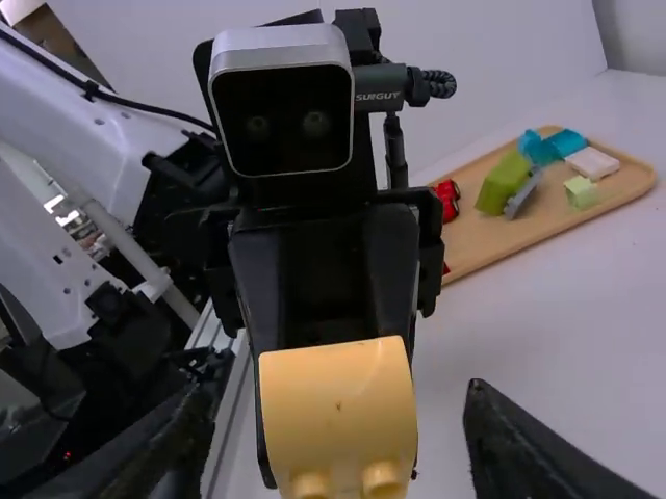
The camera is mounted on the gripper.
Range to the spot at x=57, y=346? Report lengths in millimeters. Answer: 351
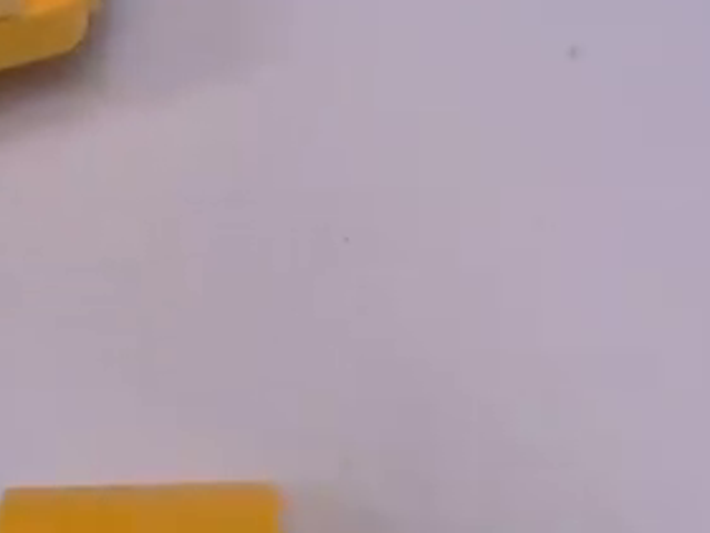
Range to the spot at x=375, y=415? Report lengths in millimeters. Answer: 135
